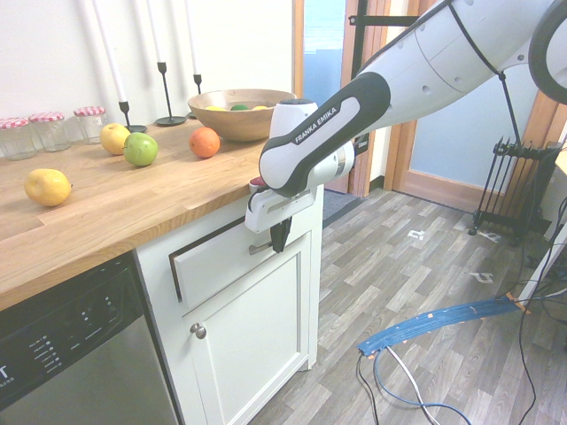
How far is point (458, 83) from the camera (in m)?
0.413
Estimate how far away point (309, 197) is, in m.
0.794
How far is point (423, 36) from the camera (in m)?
0.413
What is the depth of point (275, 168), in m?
0.545
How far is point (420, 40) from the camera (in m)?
0.405
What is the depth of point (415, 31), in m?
0.413
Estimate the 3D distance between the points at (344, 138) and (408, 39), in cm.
13.9
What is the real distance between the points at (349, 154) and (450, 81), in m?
0.222
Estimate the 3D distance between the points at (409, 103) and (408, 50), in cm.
6.0
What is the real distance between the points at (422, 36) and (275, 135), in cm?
30.1
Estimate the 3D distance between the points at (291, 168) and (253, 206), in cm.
17.3
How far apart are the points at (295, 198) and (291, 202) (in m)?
0.017
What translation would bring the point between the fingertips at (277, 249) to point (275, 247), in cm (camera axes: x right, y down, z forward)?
-0.4, -0.6, -1.3
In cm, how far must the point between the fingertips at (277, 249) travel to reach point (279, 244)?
2.8
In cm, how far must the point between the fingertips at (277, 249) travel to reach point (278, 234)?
6.1
